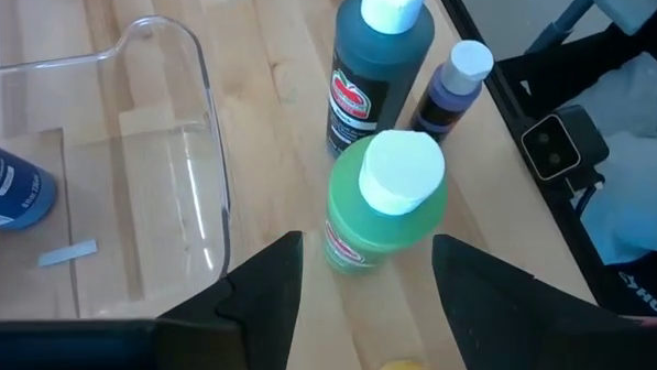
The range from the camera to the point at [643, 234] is 42 centimetres.
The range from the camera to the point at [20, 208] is 24 centimetres.
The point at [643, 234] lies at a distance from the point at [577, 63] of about 37 centimetres.
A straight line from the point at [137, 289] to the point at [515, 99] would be 35 centimetres long.
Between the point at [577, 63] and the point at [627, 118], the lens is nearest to the point at [627, 118].
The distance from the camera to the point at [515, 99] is 32 centimetres.
